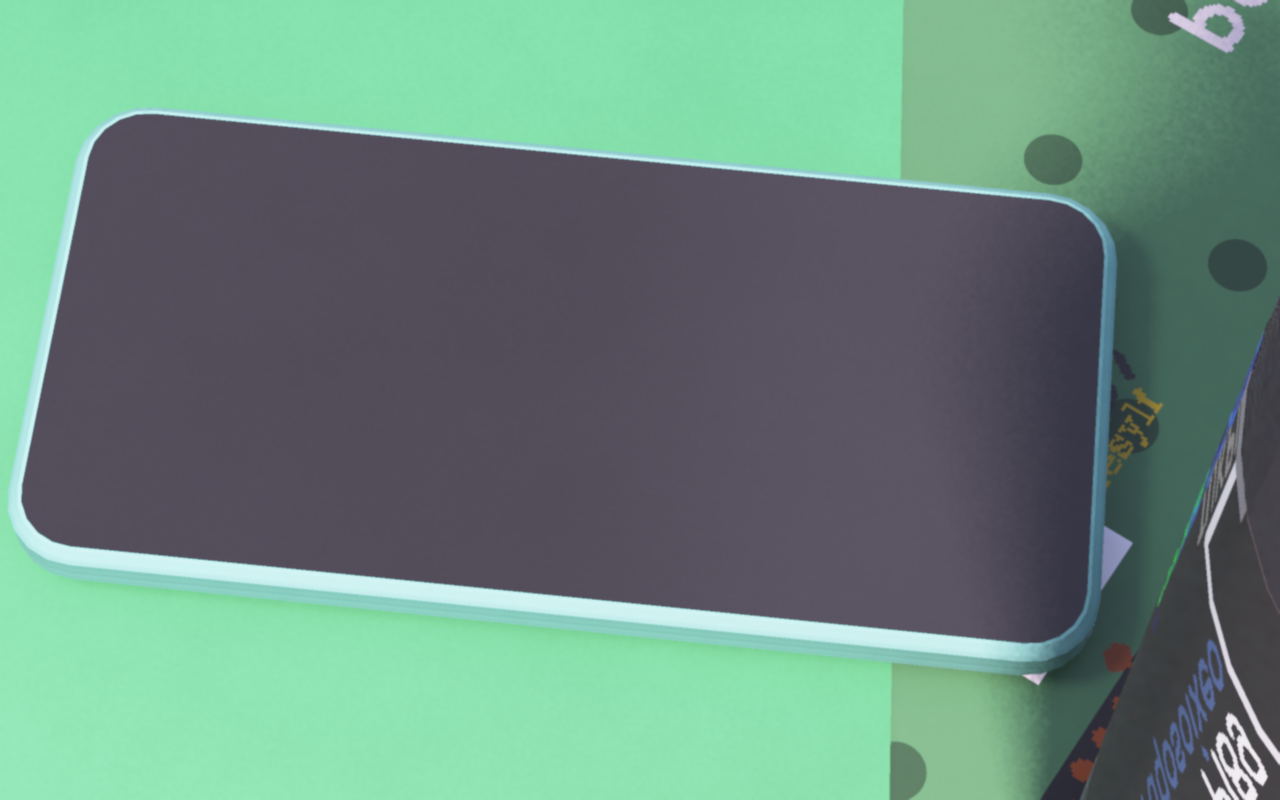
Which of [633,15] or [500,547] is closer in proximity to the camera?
[500,547]

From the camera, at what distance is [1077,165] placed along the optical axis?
48.7 centimetres

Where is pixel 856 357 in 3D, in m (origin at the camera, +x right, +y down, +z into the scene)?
(0.030, -0.006, 0.463)

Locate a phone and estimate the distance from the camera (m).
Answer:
(575, 391), 0.460 m

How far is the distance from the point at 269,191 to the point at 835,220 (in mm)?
80

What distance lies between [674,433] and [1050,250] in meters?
0.060

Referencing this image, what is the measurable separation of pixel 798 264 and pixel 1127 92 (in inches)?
2.37

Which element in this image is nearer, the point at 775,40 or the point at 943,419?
the point at 943,419

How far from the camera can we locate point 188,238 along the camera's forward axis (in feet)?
1.542

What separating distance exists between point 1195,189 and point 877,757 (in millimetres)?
100

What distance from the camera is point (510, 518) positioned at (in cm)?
45.2

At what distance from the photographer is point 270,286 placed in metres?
0.467

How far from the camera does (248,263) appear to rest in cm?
46.9

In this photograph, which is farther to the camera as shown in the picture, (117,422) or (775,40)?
(775,40)

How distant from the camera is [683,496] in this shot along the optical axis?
45.4 cm

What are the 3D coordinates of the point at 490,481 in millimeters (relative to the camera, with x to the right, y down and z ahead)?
(-20, 11, 454)

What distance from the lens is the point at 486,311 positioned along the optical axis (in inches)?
18.33

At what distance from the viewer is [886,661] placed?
1.479ft
